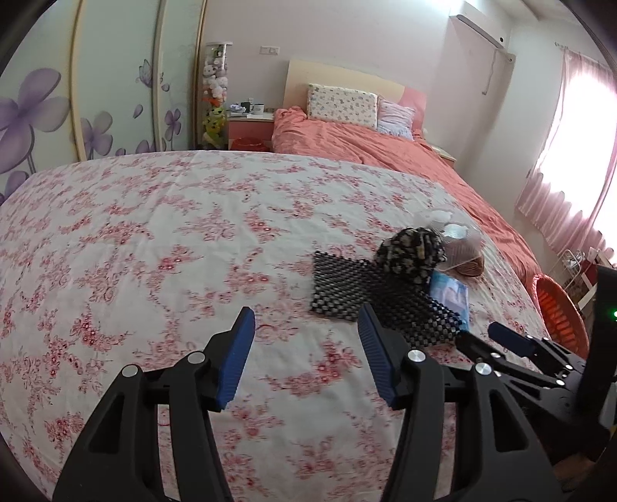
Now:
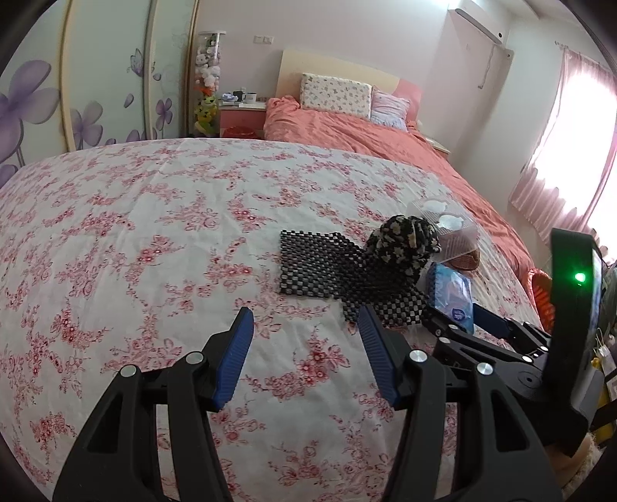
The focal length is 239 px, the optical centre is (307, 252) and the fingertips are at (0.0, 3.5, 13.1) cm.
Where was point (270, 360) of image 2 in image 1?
[288, 361]
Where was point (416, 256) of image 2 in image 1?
[424, 266]
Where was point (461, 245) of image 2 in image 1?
[466, 252]
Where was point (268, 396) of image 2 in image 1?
[286, 394]
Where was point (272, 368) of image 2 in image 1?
[289, 369]
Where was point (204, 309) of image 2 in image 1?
[224, 314]
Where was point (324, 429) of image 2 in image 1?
[338, 425]
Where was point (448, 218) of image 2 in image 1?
[453, 227]
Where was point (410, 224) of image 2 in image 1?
[419, 236]
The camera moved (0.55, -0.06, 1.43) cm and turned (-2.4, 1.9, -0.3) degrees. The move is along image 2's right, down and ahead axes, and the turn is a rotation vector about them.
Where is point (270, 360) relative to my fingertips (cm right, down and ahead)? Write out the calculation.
Match in image 1: (288, 361)
Lens distortion: small
Without the rotation = (288, 361) rotated by (2.4, -1.9, 0.3) degrees = (280, 349)
Shift in y = 349 − 360 = -11 px
Pixels from centre = 349 − 252 = 97 px
Depth = (focal length × move down − pixels from centre × move ahead) ÷ shift = (239 × (-0.06) − 97 × 1.43) ÷ (-11) = (-14.34 − 138.71) ÷ (-11) = -153.05 ÷ (-11) = 13.9 cm
Right of the camera ≈ -2.3 cm
Down from the camera ≈ 6.9 cm
Offset = (right, down, depth) − fingertips = (-2.3, 6.9, 13.9) − (0.0, 3.5, 13.1) = (-2.3, 3.4, 0.8) cm
Between the fingers? no
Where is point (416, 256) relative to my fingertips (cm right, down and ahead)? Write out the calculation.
Match in image 1: (424, 266)
Lens distortion: small
Without the rotation = (424, 266) rotated by (2.4, -1.9, 0.3) degrees = (414, 256)
Shift in x = 414 − 416 = -2 px, too small to triangulate
Estimated depth ≈ 19.3 cm
Right of the camera ≈ 9.5 cm
Down from the camera ≈ 0.4 cm
Offset = (right, down, depth) − fingertips = (9.5, 0.4, 19.3) − (0.0, 3.5, 13.1) = (9.5, -3.1, 6.2) cm
Between the fingers? no
